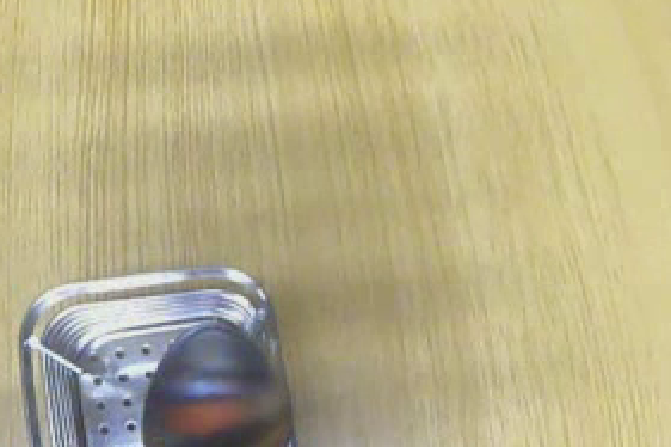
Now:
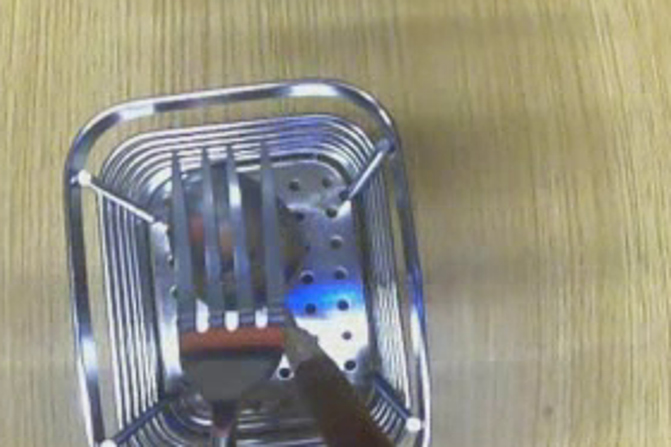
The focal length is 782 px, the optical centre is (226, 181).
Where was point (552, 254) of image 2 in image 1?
[419, 384]
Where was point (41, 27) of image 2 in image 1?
out of view
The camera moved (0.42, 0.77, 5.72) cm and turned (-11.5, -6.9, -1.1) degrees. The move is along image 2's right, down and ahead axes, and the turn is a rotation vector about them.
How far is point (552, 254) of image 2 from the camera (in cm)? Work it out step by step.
Same point in image 1: (419, 384)
Lens distortion: too large to triangulate
Depth by eye ≈ 25.3 cm
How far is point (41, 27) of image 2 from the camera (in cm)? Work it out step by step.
Same point in image 1: out of view, so can't triangulate
Depth by eye ≈ 29.2 cm
